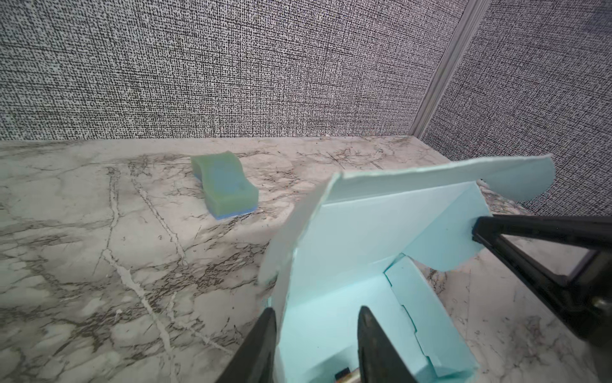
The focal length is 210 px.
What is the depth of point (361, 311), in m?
0.088
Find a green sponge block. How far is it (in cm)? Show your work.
Location: (230, 194)
Edges: (203, 191), (244, 175)
Size in the image = √((244 − 203)² + (191 − 175)²) = 44 px
Physical size ≈ 5.8 cm
Depth = focal length × physical size / size in the image = 210 × 5.8 / 44 = 27.7 cm
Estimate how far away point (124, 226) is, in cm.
24.6
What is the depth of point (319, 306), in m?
0.203
